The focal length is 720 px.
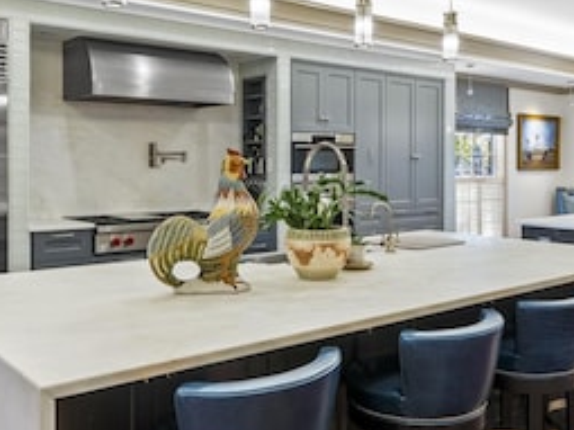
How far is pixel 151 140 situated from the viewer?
549 centimetres

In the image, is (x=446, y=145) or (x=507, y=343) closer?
(x=507, y=343)

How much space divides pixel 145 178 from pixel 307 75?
149cm

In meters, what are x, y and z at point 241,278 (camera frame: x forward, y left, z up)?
(2.57, 0.15, -0.22)

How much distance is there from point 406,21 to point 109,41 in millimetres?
2484

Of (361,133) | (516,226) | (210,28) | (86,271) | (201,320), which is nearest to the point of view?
(201,320)

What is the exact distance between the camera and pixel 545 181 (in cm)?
915

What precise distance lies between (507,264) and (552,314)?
499 millimetres

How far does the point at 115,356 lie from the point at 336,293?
2.85ft

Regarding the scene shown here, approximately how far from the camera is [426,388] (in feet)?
6.73

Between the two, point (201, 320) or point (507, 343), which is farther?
point (507, 343)

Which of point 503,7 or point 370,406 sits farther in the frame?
point 503,7

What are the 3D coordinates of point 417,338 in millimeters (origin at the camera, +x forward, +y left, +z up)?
(1989, -364, -336)

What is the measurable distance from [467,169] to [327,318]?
6.71 metres

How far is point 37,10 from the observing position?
14.0 ft

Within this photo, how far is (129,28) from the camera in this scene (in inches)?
184

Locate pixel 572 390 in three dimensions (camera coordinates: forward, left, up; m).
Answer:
(2.58, -1.03, -0.63)

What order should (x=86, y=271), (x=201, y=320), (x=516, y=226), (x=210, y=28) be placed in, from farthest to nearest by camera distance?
(x=516, y=226)
(x=210, y=28)
(x=86, y=271)
(x=201, y=320)

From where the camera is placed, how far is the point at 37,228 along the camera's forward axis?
441 cm

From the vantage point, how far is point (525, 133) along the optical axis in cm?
879

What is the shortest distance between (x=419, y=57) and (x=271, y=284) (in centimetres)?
432

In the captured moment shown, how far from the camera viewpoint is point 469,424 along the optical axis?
6.97ft

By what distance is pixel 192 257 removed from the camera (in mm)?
2224
